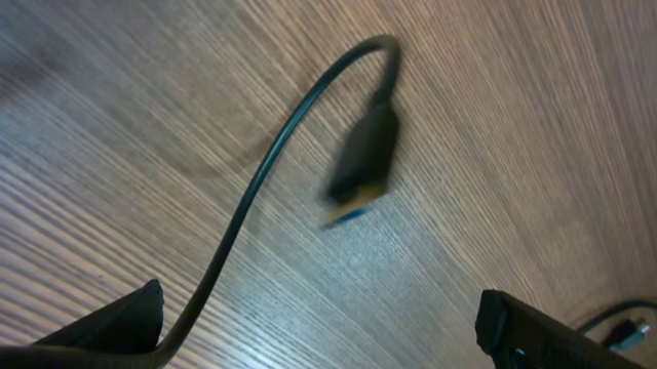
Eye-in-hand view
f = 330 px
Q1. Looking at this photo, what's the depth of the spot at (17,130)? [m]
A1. 0.147 m

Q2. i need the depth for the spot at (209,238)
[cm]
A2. 18.8 cm

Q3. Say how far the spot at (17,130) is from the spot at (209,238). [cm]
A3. 9.9 cm

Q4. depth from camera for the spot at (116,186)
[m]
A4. 0.166 m

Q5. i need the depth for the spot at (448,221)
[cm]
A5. 22.7 cm

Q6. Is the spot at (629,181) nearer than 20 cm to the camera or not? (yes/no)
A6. no

